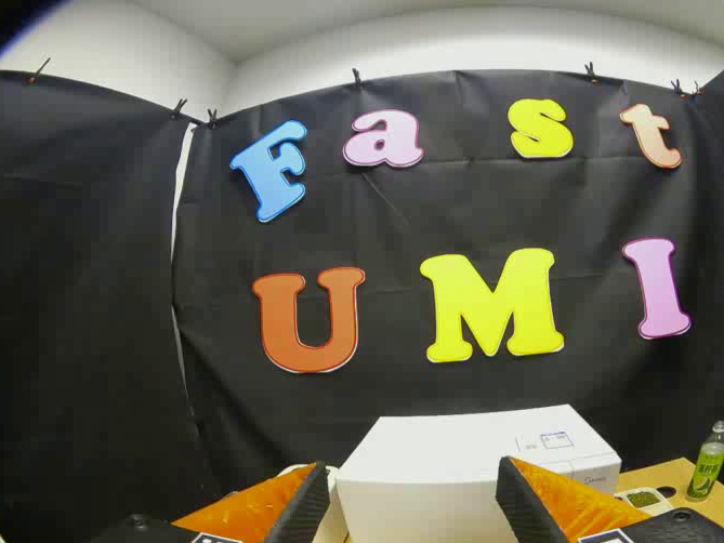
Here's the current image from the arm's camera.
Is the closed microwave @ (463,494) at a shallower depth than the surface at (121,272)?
yes
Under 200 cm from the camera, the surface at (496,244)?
yes
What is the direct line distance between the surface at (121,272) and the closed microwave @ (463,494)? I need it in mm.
around 931 mm
